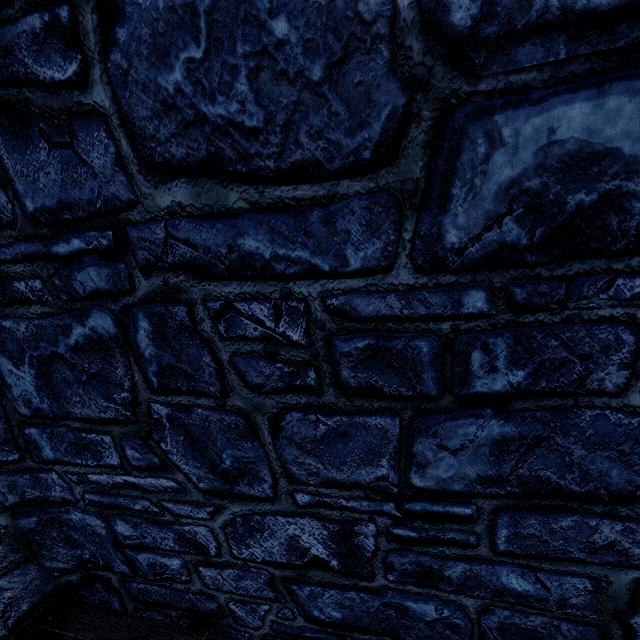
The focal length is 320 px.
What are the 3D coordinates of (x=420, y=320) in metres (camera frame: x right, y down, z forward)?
(0.45, 0.00, 1.45)

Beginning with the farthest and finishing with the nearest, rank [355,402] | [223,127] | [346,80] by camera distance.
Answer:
1. [355,402]
2. [223,127]
3. [346,80]

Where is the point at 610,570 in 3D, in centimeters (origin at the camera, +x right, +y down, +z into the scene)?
(158, 136, 174)

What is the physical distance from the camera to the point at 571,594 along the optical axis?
6.10 ft

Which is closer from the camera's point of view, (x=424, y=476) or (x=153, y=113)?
(x=153, y=113)

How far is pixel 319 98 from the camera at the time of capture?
121 cm

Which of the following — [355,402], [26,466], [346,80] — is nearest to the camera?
[346,80]

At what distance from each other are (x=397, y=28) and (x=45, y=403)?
9.53 ft

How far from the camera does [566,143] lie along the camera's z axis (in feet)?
3.64

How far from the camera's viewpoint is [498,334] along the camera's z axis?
4.59 feet

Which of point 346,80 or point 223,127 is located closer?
point 346,80

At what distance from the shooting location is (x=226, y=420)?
1.92 metres

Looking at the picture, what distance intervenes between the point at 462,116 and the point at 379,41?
39 cm

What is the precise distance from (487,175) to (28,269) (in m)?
2.37

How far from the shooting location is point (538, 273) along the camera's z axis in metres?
1.28

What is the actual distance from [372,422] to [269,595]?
6.32ft

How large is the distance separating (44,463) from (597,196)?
12.3 feet

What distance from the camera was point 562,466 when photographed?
1568 millimetres

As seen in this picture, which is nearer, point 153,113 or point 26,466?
point 153,113

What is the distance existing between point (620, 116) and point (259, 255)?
140cm

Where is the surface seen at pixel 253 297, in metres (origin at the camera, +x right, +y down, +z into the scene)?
(-0.33, -0.11, 1.58)

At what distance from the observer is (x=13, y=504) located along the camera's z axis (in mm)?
2639

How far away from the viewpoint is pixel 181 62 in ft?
4.16
